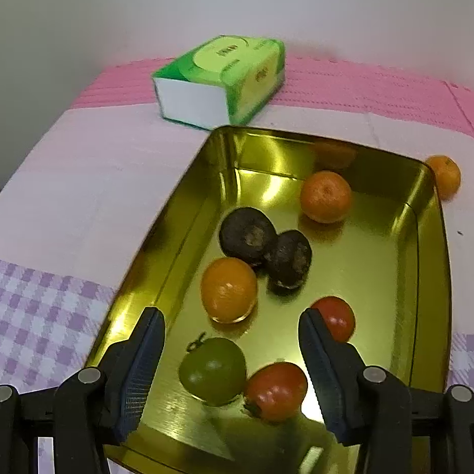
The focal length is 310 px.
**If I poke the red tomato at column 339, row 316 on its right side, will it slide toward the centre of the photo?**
yes

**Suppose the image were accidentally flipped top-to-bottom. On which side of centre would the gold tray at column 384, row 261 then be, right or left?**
right

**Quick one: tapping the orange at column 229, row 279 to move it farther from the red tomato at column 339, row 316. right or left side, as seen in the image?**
right

